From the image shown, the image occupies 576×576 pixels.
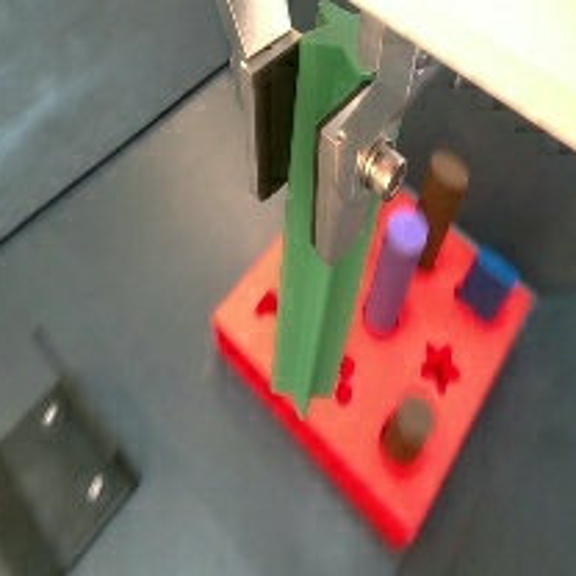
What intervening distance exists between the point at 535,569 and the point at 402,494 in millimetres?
99

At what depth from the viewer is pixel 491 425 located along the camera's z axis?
415 millimetres

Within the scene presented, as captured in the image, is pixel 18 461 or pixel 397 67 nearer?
pixel 397 67

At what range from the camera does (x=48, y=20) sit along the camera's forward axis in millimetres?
523

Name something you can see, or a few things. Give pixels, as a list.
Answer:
- red board (444, 422)

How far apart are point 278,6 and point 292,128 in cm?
2.9

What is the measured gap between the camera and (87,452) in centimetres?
40.2

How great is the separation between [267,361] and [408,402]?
131mm

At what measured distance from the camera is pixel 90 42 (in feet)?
1.801

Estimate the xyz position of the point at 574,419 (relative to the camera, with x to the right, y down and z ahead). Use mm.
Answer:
(245, 84, 367)

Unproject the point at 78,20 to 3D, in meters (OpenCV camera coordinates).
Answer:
(-0.265, -0.254, 0.541)

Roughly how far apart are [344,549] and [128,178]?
418mm

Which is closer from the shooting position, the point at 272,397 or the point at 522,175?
the point at 272,397

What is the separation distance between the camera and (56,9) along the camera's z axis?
52.7 cm

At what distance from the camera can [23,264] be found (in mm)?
496

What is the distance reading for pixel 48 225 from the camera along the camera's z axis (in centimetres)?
52.0

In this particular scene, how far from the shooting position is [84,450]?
403mm

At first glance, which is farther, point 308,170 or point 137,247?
point 137,247
